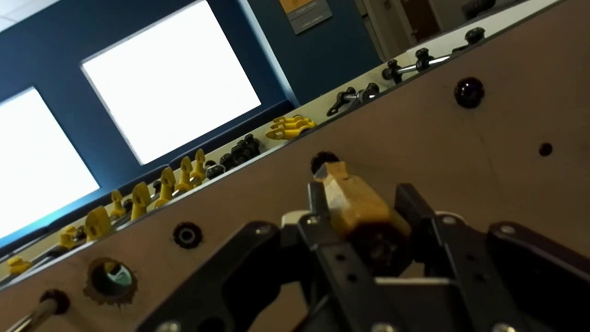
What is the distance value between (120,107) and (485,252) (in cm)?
305.3

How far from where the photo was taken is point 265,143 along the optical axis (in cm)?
87.2

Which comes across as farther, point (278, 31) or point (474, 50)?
point (278, 31)

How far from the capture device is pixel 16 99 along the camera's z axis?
8.710 feet

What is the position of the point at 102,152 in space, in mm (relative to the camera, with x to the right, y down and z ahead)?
(-1593, -116, 2758)

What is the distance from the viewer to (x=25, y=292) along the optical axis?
12.83 inches

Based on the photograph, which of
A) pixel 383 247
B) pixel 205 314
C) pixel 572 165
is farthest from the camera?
pixel 572 165

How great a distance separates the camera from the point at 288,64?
1.805 metres

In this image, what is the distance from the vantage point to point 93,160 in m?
2.764

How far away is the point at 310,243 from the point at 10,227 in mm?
3669

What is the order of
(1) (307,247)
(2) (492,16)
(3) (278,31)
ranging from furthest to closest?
(3) (278,31) > (2) (492,16) > (1) (307,247)

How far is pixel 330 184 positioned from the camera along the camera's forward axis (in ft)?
0.583

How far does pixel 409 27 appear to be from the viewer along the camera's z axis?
3289mm

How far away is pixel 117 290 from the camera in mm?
329

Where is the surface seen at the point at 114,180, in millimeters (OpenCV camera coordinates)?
(-1516, 108, 2802)

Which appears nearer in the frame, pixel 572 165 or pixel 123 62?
pixel 572 165

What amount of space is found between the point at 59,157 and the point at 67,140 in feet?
0.535

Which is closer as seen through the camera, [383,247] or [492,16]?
[383,247]

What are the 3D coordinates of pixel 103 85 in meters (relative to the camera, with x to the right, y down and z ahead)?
(-1.541, -0.651, 2.687)

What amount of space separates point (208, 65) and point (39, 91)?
132.6cm

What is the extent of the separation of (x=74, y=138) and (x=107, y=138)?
255mm

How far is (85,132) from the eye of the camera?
8.934 feet

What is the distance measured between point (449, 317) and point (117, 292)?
336mm
